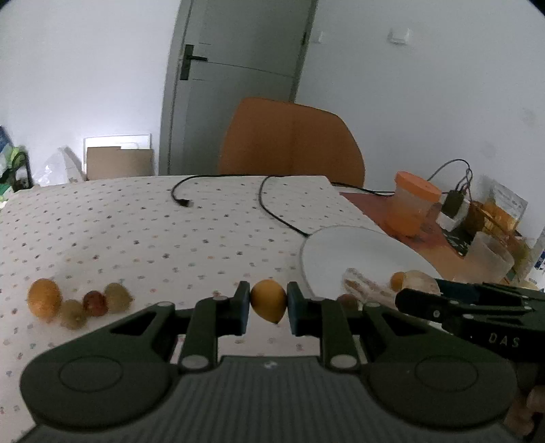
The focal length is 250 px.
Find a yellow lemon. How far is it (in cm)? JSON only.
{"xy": [267, 300], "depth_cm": 13.4}
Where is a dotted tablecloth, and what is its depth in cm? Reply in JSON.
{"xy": [136, 232], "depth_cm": 29.7}
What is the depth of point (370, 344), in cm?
8.1
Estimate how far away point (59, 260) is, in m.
0.219
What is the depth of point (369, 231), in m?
0.348
